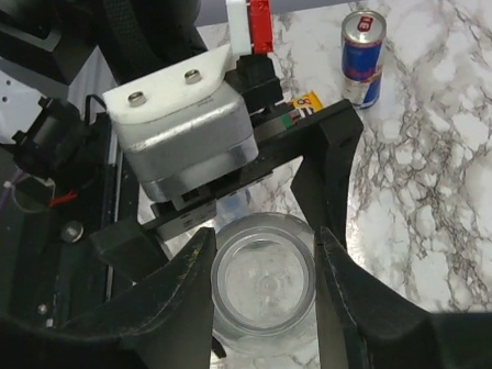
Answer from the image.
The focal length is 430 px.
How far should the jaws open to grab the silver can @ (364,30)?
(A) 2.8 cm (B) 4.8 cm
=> B
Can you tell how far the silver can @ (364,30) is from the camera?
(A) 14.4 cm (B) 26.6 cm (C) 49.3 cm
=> C
